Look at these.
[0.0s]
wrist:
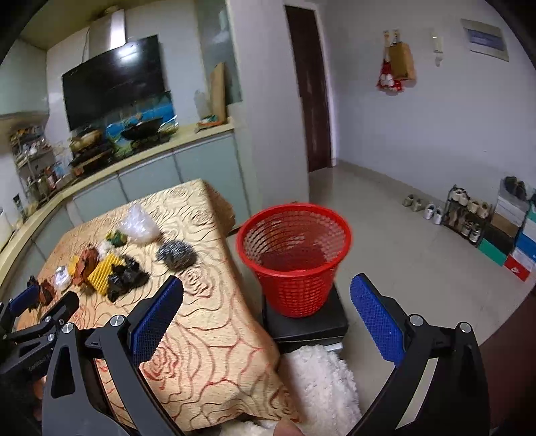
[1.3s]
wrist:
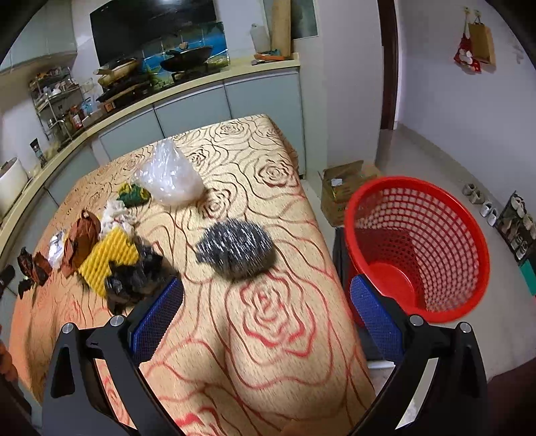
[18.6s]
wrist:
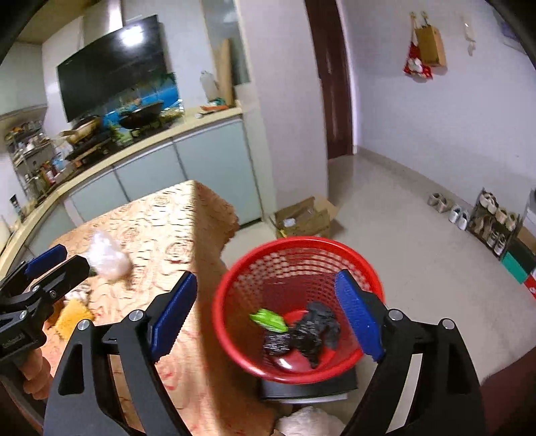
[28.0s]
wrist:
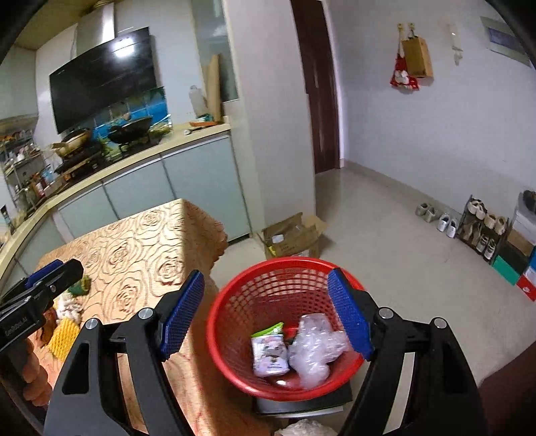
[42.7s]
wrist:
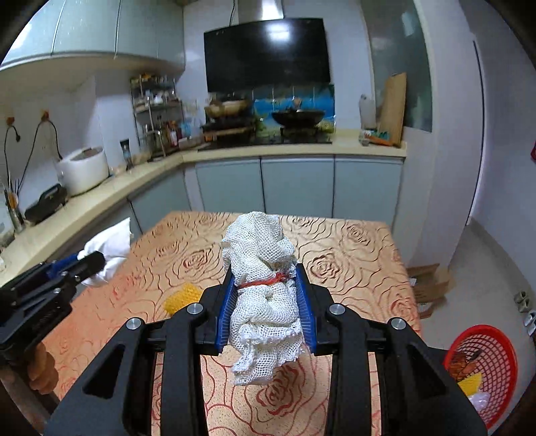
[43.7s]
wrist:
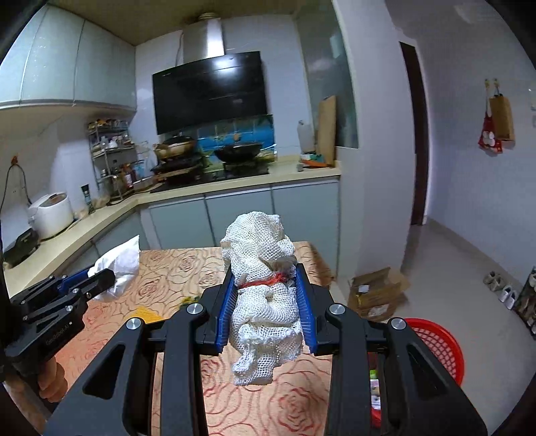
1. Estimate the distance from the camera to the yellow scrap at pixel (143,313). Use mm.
approx. 344 millimetres
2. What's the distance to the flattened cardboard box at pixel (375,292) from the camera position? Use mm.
approx. 922 millimetres
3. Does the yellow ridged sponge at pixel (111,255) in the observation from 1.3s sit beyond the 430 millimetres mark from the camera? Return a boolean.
false
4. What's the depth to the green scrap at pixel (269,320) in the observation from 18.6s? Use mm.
approx. 316 millimetres
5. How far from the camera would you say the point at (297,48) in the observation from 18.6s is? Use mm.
approx. 656 millimetres
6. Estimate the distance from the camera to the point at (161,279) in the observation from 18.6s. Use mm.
approx. 277 millimetres
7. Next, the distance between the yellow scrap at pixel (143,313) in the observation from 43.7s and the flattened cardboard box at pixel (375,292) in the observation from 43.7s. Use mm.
approx. 1023 millimetres
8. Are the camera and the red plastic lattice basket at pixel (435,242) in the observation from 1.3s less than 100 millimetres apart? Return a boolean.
false
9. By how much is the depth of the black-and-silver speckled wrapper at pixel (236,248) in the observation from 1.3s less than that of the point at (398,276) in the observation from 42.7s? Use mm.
159 millimetres
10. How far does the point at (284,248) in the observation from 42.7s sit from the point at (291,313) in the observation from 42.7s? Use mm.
approx. 36 millimetres
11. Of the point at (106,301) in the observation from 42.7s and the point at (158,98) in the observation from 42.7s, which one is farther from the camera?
the point at (158,98) in the observation from 42.7s
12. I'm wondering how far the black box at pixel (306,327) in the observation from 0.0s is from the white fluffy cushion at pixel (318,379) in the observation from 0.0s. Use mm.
approx. 154 millimetres
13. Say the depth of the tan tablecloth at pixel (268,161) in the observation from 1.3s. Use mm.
approx. 306 millimetres
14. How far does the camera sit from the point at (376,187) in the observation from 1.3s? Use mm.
approx. 248 millimetres
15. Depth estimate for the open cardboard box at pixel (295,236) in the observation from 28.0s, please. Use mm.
approx. 1045 millimetres
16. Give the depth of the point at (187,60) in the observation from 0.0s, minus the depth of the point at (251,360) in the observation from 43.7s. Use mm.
1143 millimetres
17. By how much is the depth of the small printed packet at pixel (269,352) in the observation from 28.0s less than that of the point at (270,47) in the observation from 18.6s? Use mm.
348 millimetres
